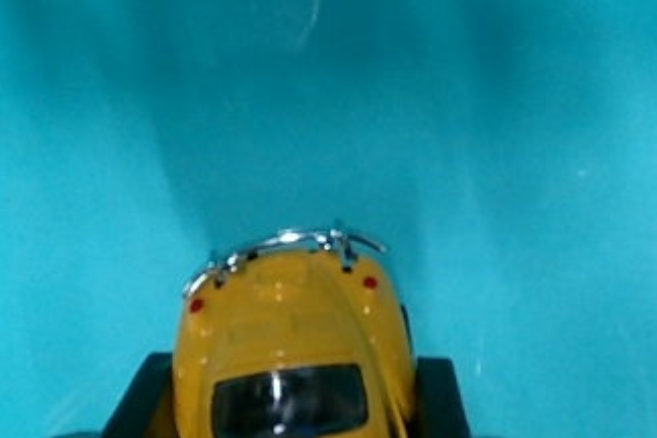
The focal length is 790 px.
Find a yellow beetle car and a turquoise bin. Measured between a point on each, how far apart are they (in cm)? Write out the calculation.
Yellow beetle car: pixel (295, 355), depth ≈ 13.3 cm
Turquoise bin: pixel (627, 39), depth ≈ 17.0 cm
Difference in the image plane ≈ 9.0 cm
Depth difference = 17.0 − 13.3 = 3.7 cm
Total distance = √(difference in the image plane² + depth difference²) = √(9.0² + 3.7²) = 9.7 cm
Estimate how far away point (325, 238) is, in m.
0.16
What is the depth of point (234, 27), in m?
0.19
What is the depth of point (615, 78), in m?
0.17
